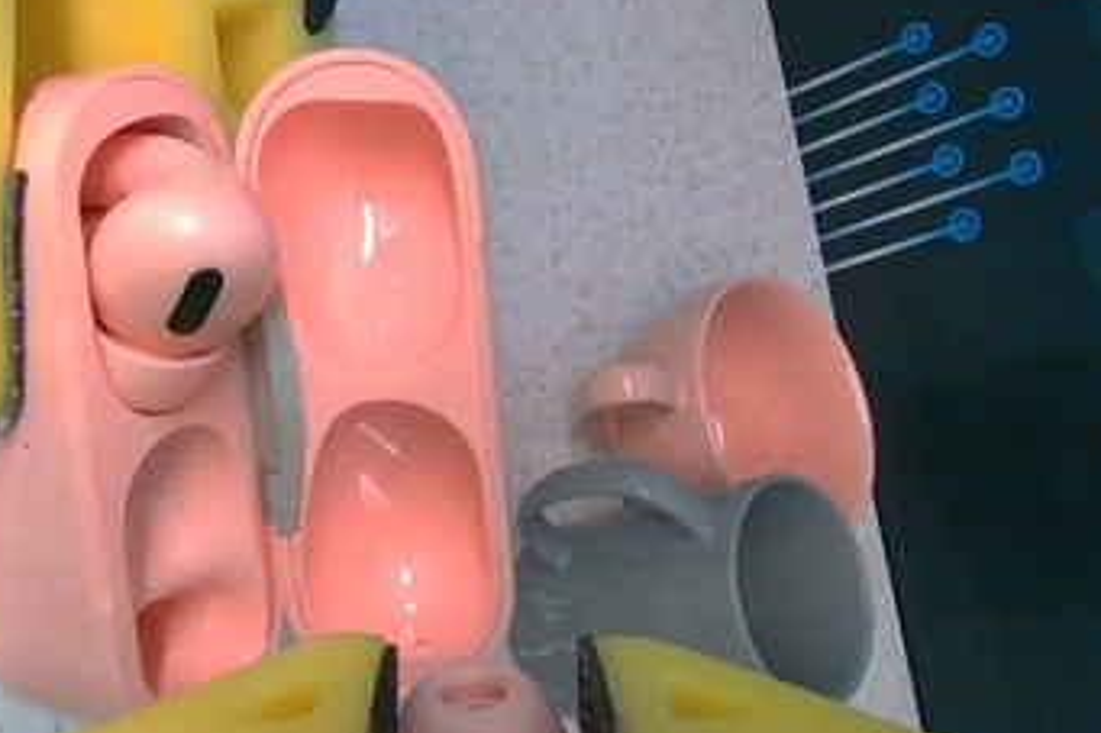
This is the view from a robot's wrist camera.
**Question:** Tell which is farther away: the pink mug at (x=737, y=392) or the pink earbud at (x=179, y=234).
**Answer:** pink mug

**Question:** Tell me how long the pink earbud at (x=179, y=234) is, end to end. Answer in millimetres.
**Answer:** 22

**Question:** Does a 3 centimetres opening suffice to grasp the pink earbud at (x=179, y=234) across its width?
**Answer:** yes

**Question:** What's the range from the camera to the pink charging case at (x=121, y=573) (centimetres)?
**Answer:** 10.5

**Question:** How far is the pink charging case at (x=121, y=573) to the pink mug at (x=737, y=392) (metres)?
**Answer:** 0.493

